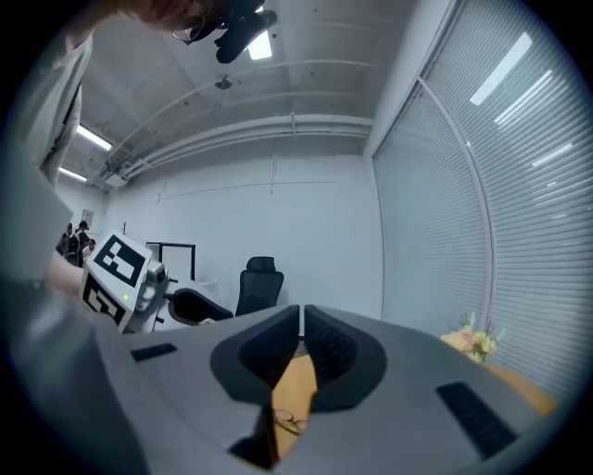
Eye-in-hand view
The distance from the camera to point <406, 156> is 0.94m.
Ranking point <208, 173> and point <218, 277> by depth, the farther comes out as point <208, 173>.
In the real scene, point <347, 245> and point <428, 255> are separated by 0.98m, point to point.
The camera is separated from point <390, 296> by 1.22m.
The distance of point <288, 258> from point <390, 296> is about 1.24m.
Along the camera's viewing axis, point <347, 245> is 1.70m out.
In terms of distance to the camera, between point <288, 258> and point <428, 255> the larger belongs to point <288, 258>.
